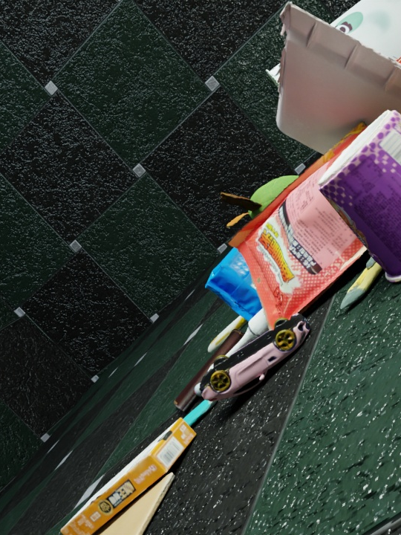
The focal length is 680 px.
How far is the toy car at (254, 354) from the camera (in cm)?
64.4
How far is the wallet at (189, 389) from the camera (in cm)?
87.3
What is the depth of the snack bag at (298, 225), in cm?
68.7
